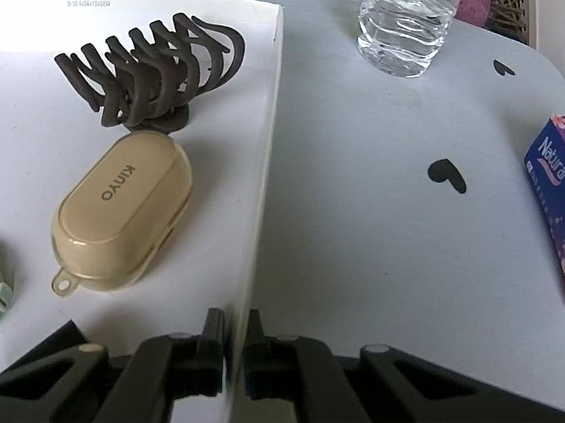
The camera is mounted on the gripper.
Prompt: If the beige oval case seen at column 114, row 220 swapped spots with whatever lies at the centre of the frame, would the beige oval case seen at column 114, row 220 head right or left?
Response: right

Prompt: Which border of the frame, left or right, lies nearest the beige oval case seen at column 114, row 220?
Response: left

